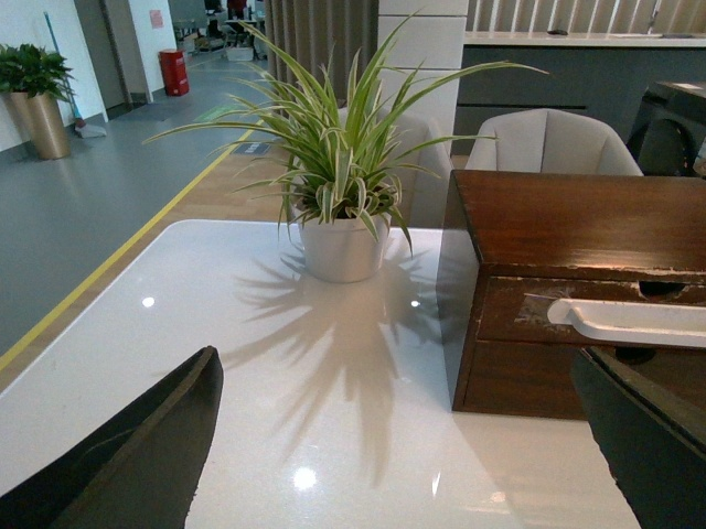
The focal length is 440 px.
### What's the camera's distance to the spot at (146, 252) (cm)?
79.4 cm.

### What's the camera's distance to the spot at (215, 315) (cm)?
64.1 cm.

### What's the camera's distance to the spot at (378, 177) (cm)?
64.6 cm.

